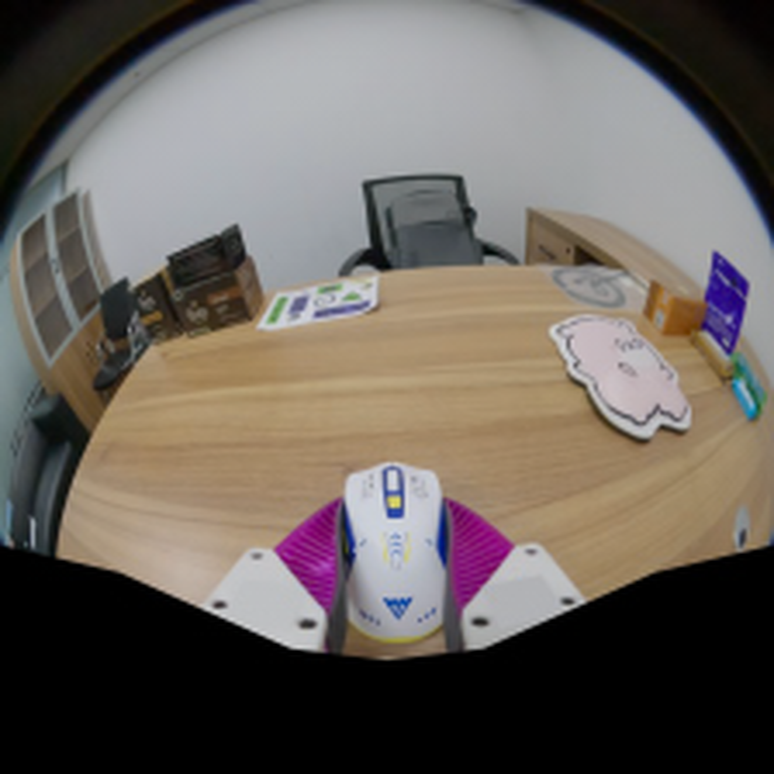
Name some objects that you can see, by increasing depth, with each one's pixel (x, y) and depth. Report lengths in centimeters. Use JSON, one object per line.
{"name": "pink pig-shaped mat", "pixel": [623, 374], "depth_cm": 27.5}
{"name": "brown cardboard box", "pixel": [219, 302], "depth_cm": 45.8}
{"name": "brown cardboard box", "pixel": [157, 312], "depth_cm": 46.5}
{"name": "white sticker sheet", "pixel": [336, 298], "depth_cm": 49.6}
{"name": "wooden cabinet", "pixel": [551, 236], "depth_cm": 94.4}
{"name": "black mesh office chair", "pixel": [412, 222], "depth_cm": 98.7}

